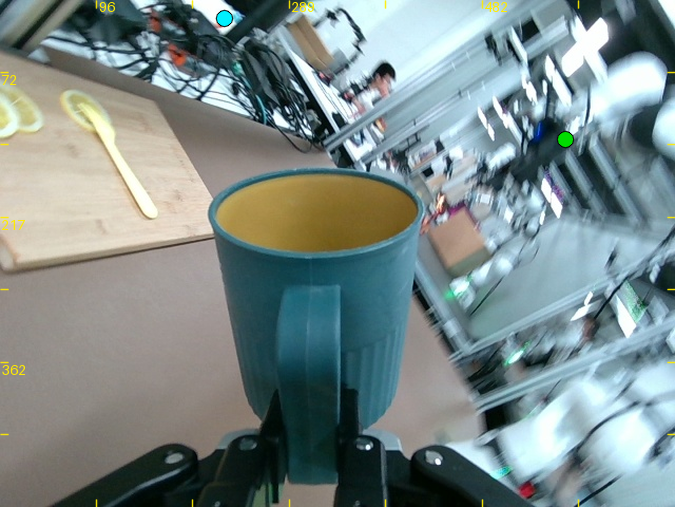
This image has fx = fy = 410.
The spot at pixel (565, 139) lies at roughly 29.5 in from the camera.
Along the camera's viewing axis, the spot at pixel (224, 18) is 41.8 in out.
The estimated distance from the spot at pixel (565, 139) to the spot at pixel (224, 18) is 34.8 in.
